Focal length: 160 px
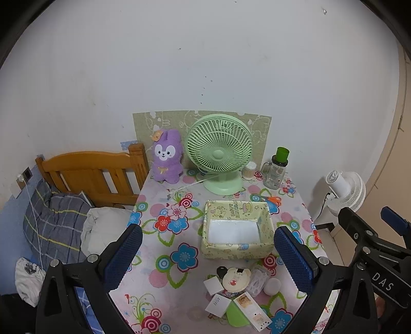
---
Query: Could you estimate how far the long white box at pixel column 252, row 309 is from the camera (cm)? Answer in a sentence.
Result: It's about 28.2 centimeters away.
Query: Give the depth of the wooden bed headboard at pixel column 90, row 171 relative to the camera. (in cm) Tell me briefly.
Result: Approximately 72.8 centimeters.
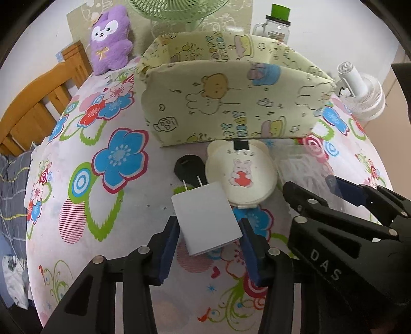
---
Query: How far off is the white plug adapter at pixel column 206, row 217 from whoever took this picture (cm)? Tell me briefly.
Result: 10.5 centimeters, roughly.
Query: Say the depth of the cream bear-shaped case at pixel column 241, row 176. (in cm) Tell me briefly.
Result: 15.0 centimeters or so.
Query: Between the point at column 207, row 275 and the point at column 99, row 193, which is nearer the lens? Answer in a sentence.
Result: I'd say the point at column 207, row 275.
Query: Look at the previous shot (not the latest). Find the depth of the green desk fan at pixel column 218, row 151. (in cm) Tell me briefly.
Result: Estimated at 46.5 centimeters.
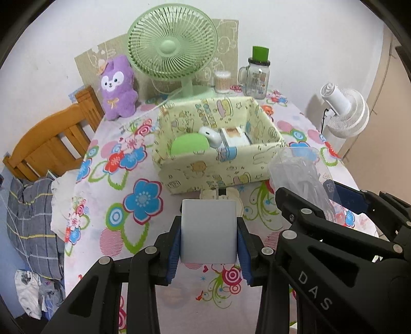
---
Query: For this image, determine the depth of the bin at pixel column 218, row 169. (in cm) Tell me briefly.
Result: Depth: 23.2 centimeters.
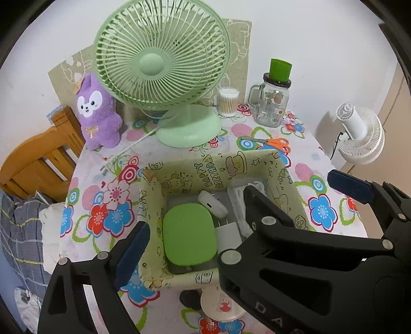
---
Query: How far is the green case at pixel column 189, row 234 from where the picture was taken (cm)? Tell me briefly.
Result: Approximately 20.8 centimeters.
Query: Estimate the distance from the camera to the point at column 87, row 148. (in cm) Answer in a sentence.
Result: I'd estimate 38.4 centimeters.
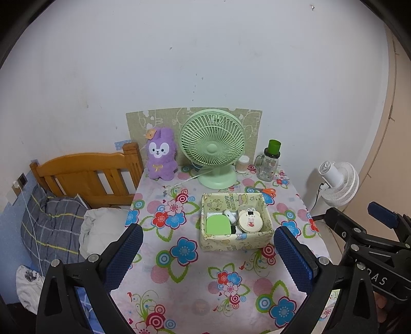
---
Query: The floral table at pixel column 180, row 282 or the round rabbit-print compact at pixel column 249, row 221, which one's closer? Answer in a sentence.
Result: It's the floral table.
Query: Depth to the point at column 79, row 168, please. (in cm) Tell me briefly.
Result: Somewhere near 67.9 centimeters.
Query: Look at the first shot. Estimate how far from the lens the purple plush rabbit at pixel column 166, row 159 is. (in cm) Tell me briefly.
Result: Roughly 62.6 centimeters from the viewpoint.
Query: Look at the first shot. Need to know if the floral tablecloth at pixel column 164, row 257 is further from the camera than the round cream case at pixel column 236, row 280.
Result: yes
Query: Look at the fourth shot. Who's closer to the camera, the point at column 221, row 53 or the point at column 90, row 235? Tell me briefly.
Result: Should be the point at column 221, row 53.
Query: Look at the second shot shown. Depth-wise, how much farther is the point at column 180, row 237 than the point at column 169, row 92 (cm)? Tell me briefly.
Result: 2.8 centimeters.
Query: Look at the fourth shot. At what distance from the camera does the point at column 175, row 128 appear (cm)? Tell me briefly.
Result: Estimated at 36.9 centimeters.
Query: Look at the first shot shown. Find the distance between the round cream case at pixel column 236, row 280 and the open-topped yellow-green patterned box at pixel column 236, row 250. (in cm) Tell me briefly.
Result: ~8.9 centimeters
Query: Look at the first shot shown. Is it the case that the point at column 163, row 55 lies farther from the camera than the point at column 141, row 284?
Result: yes
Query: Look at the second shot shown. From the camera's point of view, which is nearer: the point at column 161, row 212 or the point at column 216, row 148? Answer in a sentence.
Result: That would be the point at column 161, row 212.
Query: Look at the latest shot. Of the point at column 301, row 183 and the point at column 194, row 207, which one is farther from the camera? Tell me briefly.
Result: the point at column 301, row 183
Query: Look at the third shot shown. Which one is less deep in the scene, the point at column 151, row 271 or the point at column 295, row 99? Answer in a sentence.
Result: The point at column 151, row 271 is closer.
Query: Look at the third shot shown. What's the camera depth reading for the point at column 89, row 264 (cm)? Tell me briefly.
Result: Looks like 20.6 centimeters.
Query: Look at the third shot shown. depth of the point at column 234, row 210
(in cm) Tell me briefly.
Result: Roughly 10.6 centimeters from the viewpoint.
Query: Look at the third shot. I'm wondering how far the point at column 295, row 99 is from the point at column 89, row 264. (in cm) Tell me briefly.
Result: Estimated: 99.4 centimeters.
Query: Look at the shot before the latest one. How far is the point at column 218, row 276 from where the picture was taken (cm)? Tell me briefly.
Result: Looks like 13.0 centimeters.
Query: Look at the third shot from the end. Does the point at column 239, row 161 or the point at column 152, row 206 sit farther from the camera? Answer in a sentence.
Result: The point at column 152, row 206 is further.
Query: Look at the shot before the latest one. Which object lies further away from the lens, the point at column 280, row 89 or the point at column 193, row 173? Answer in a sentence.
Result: My answer is the point at column 280, row 89.
